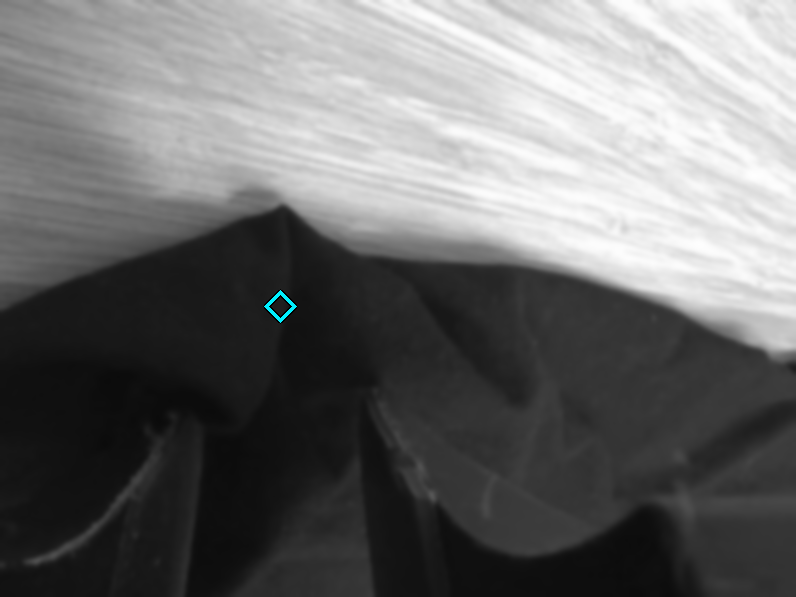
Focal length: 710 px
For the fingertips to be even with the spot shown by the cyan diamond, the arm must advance 1.5cm.
